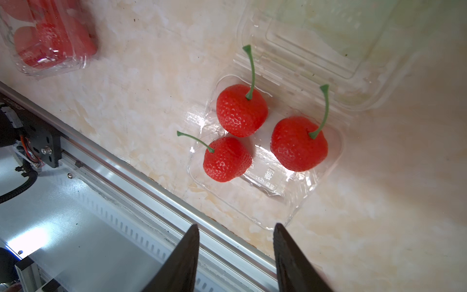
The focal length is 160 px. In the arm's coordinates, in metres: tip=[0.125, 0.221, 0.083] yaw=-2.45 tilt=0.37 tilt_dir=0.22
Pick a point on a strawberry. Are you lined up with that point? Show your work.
Strawberry: at (240, 105)
Where the gripper would land: (258, 175)
Offset right in the image ≈ -0.010 m
Offset up in the image ≈ 0.065 m
Image right, in the arm's axes = (cos(yaw), sin(yaw)) = (cos(-2.45), sin(-2.45)) = (-0.770, -0.638)
Image up, in the arm's axes = (-sin(yaw), cos(yaw)) = (0.638, -0.770)
Move = offset right × image right + offset up × image up = -0.010 × (-0.770, -0.638) + 0.065 × (0.638, -0.770) = (0.049, -0.044) m
New position = tip + move = (0.125, 0.221) + (0.049, -0.044) = (0.174, 0.177) m
Length of the move = √(0.049² + (-0.044)²) = 0.066 m
Lined up (within 0.02 m)? 0.066 ≥ 0.02, so no
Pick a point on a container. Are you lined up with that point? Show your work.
Container: at (349, 45)
Where the gripper would land: (258, 175)
Offset right in the image ≈ 0.058 m
Offset up in the image ≈ 0.104 m
Image right, in the arm's axes = (cos(yaw), sin(yaw)) = (cos(-2.45), sin(-2.45)) = (-0.770, -0.638)
Image up, in the arm's axes = (-sin(yaw), cos(yaw)) = (0.638, -0.770)
Move = offset right × image right + offset up × image up = 0.058 × (-0.770, -0.638) + 0.104 × (0.638, -0.770) = (0.022, -0.117) m
New position = tip + move = (0.125, 0.221) + (0.022, -0.117) = (0.147, 0.104) m
Length of the move = √(0.022² + (-0.117)²) = 0.119 m
Lined up (within 0.02 m)? 0.119 ≥ 0.02, so no
